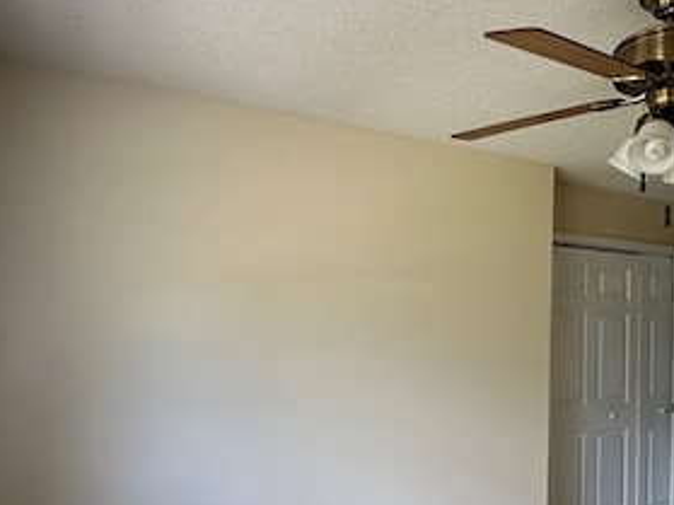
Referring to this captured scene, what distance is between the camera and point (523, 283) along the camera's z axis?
125 inches

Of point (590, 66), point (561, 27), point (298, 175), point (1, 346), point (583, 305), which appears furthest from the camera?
point (583, 305)

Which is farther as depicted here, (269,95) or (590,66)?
(269,95)

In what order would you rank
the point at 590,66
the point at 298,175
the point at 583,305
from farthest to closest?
the point at 583,305 → the point at 298,175 → the point at 590,66

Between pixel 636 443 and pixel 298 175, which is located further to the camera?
pixel 636 443

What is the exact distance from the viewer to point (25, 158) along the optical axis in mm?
2468

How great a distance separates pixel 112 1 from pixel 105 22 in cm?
15

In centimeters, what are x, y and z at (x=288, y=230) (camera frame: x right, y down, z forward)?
(-17, -8, 276)

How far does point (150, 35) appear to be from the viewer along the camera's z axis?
2.20m

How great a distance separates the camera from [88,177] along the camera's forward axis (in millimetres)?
2533

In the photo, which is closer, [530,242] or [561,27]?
[561,27]

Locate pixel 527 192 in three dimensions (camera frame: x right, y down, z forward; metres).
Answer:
(1.01, -0.31, 3.22)

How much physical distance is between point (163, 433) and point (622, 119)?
221 cm

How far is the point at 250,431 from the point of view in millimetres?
2628

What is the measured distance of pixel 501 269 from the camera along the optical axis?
3.13 meters

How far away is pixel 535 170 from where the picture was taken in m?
3.24

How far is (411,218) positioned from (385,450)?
42.7 inches

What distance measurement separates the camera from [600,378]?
11.9 feet

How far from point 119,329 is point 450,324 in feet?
4.68

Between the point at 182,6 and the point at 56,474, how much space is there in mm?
1637

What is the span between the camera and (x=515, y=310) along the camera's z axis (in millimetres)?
3136

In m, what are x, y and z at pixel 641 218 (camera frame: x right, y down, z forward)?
(1.96, -0.22, 3.80)

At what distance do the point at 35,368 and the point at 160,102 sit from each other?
3.52 ft
